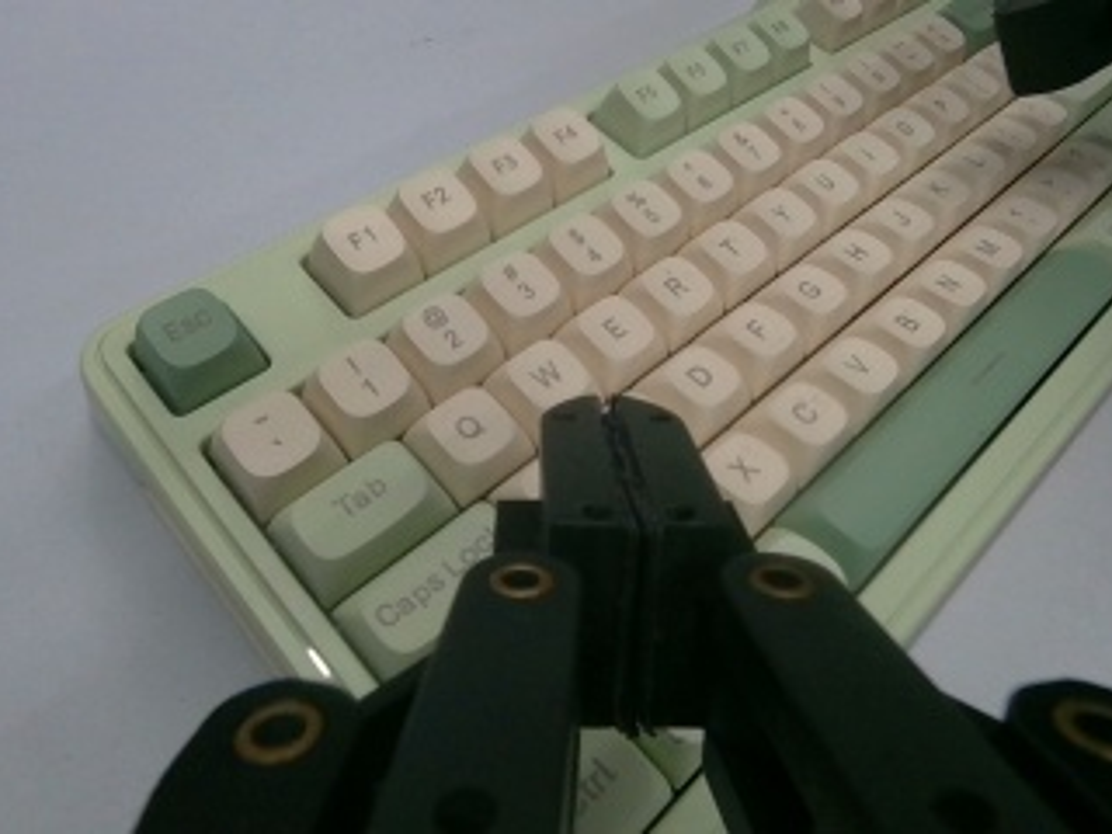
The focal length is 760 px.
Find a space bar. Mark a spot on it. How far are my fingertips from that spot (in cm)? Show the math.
Where the fingertips would meet: at (589, 467), depth ≈ 11.4 cm
Space bar: at (863, 502), depth ≈ 13.7 cm
Ahead = object depth - fingertip depth = 13.7 - 11.4 = 2.3 cm
Right of the fingertips ≈ 5.2 cm
Down from the fingertips ≈ 0.8 cm
Distance = √(ahead² + right² + down²) = √(2.3² + 5.2² + 0.8²) = 5.7 cm
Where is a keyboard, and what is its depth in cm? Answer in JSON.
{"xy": [828, 248], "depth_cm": 17.3}
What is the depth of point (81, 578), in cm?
14.7
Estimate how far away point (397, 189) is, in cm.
16.6
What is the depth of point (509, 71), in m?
0.258
